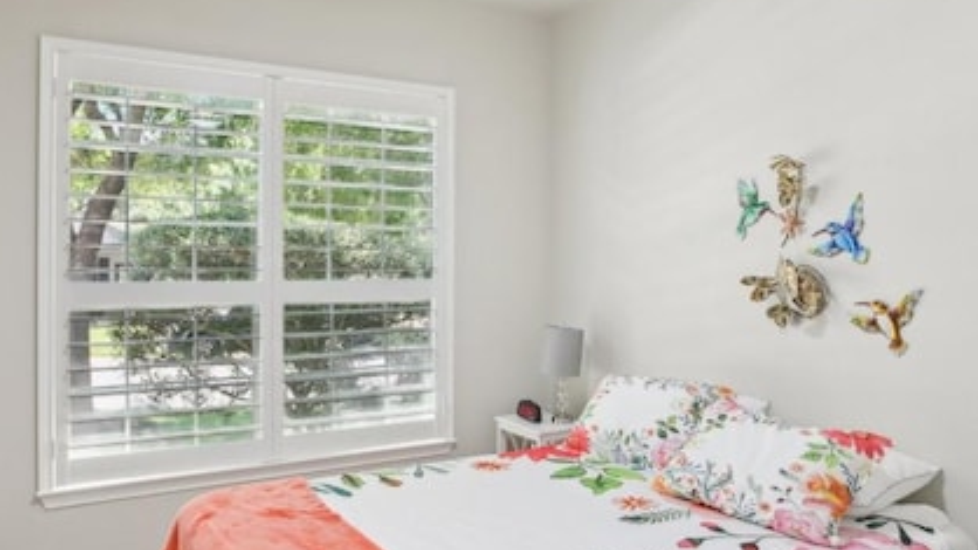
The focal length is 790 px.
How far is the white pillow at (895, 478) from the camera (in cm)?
238.9
